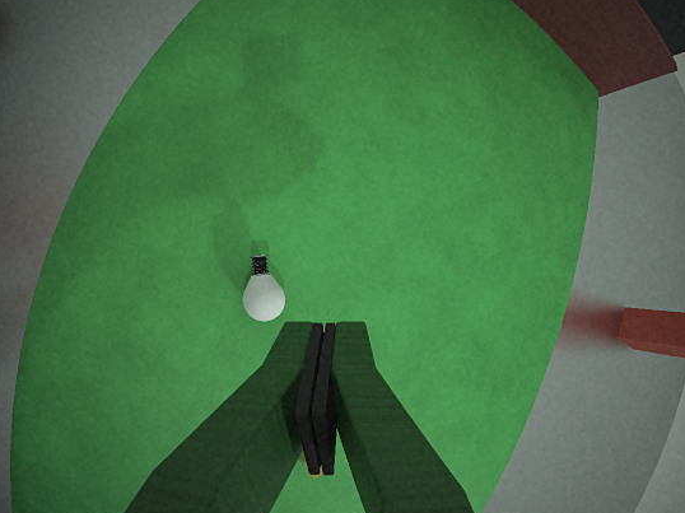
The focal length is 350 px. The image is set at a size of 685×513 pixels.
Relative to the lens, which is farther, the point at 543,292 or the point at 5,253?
the point at 5,253

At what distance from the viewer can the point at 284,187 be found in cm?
26.6

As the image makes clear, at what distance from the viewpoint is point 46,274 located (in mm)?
201

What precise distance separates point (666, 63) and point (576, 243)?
1.110 feet

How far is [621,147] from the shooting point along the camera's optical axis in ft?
5.612

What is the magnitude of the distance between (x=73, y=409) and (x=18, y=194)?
99.7 centimetres

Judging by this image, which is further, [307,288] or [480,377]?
[480,377]

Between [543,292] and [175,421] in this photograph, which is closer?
[175,421]

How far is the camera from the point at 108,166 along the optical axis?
220 mm

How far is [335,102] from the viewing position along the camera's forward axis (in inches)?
11.04

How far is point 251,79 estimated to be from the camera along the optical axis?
0.257m

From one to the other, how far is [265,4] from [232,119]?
12.7cm

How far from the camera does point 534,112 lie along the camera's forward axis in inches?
14.36

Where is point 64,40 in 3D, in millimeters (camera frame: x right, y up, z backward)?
(-967, 747, -753)

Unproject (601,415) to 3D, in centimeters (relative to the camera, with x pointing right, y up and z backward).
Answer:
(164.0, -100.9, -159.5)

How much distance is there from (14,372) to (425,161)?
126.9cm

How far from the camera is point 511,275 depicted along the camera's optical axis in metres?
0.340
